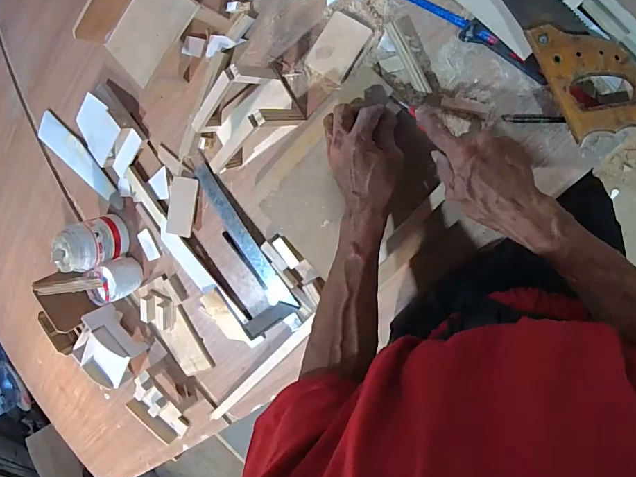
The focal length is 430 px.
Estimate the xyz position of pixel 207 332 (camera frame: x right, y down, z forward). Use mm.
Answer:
(-191, 161, 702)

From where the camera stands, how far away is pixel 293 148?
553 mm

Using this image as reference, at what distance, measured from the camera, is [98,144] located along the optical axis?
64.3cm

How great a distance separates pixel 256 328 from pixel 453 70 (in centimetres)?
45.6

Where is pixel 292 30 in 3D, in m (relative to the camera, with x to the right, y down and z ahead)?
(-0.041, -0.275, 0.522)

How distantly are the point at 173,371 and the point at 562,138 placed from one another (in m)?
0.752

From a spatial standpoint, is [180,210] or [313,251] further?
[180,210]

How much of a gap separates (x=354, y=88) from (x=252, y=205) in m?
0.217

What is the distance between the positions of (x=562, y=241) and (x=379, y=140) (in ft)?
0.742

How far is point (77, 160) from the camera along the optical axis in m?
0.737

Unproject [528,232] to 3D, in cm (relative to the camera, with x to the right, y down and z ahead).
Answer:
(18.5, -0.4, 34.5)

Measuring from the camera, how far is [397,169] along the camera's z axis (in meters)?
0.452

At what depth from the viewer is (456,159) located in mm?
372

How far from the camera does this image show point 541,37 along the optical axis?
1.210 ft

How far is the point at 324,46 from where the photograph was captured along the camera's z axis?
1.659 ft

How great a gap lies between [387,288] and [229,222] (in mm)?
244

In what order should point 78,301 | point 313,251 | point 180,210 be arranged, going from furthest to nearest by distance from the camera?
1. point 78,301
2. point 180,210
3. point 313,251

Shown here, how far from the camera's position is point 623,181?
1032 mm

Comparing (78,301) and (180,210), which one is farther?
(78,301)

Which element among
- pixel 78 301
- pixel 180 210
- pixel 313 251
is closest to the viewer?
pixel 313 251

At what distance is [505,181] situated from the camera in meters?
0.356

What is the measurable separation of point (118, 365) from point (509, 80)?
79.3 cm
